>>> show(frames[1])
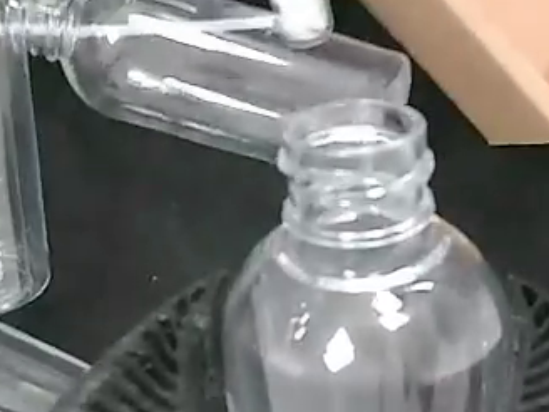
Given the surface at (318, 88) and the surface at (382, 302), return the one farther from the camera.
It would be the surface at (318, 88).
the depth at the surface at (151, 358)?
Looks like 11.2 cm.
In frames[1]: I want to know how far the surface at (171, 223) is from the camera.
Looks like 24.2 cm.
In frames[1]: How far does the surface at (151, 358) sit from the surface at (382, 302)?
That's roughly 3.4 cm.
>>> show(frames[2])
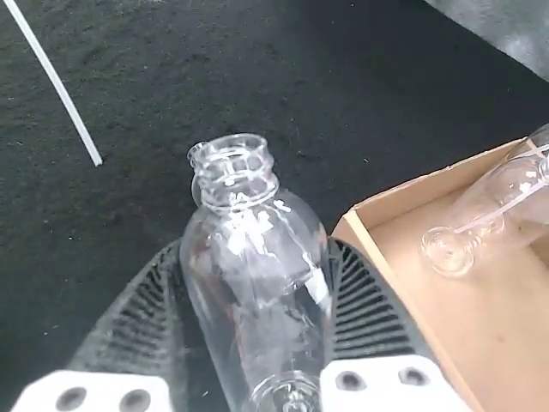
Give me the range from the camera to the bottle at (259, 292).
11.0 cm, roughly.
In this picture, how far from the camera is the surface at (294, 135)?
About 29.9 cm from the camera.
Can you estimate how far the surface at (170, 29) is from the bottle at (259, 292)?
Approximately 30.0 cm.
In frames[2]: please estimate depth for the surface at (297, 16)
Roughly 36.8 cm from the viewpoint.
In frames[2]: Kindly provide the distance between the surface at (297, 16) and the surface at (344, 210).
Best guess: 20.6 cm.
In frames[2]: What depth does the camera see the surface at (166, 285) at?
It's about 11.0 cm away.
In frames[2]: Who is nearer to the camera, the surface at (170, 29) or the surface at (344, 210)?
The surface at (344, 210) sits closer.
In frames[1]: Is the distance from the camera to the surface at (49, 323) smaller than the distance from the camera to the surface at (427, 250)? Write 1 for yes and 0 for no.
0
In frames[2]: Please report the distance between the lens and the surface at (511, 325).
It's 24.4 cm away.
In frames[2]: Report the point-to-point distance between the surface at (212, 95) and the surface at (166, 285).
Roughly 22.7 cm in a straight line.
